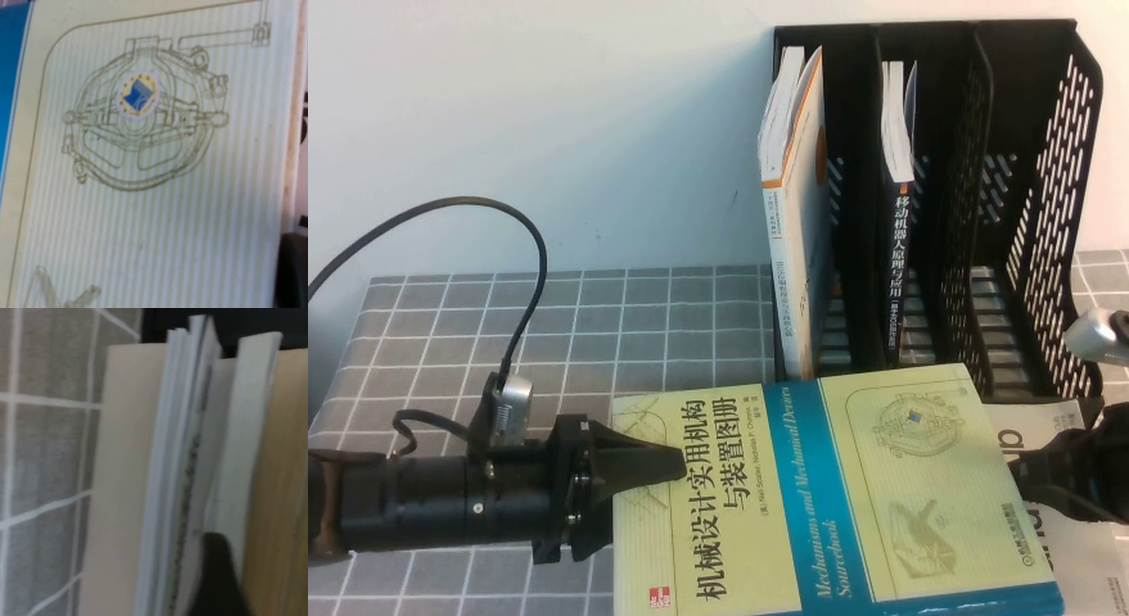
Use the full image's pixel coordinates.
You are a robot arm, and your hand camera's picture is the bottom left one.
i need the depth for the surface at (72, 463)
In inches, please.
7.2 in
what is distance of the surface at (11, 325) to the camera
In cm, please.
14.0 cm
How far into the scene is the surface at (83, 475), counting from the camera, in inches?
7.7 in
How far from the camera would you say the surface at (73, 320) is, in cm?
17.7 cm
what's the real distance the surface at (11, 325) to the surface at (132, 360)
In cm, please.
6.4 cm
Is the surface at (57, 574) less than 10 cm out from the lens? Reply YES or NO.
NO
